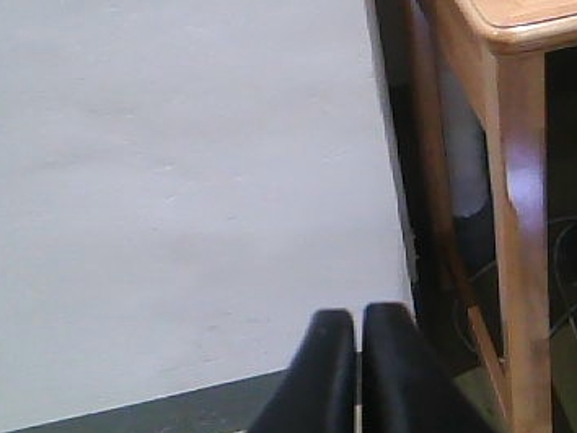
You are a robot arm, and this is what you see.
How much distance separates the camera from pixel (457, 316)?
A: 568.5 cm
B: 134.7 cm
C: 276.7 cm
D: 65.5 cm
B
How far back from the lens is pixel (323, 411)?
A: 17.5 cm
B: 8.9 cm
B
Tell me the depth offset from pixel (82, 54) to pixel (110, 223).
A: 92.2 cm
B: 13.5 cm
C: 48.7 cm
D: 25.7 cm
B
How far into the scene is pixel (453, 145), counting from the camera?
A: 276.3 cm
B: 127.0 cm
B
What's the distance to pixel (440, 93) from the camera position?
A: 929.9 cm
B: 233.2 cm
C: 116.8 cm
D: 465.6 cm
C
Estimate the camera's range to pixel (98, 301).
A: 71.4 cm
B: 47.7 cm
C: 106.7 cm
C
